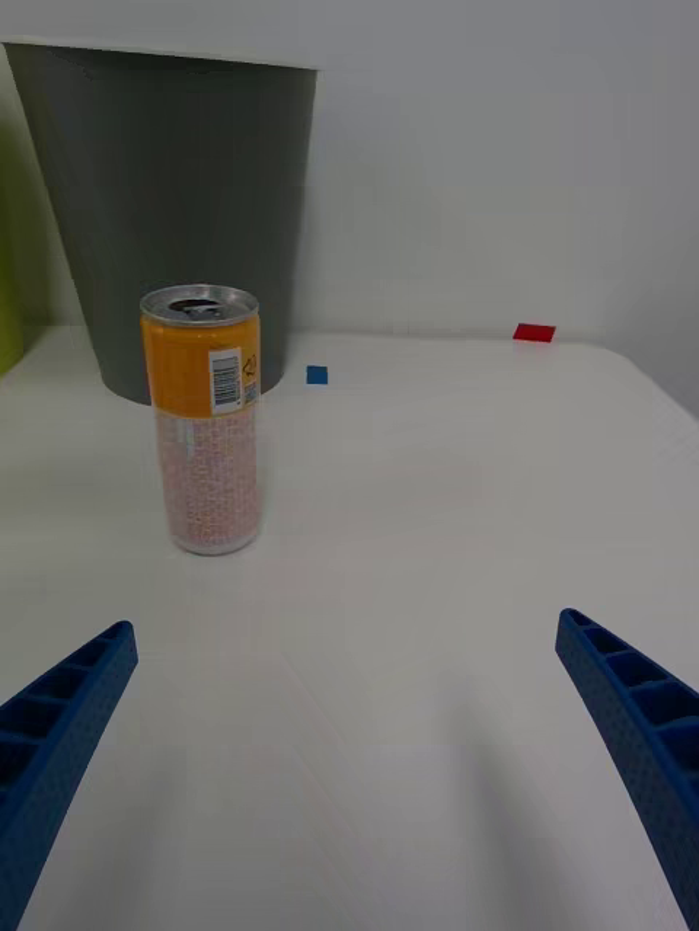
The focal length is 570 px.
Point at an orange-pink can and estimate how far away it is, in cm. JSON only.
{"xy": [204, 419], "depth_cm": 26.2}
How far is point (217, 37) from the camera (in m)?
0.45
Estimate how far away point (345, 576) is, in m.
0.31
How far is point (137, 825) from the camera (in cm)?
19.9
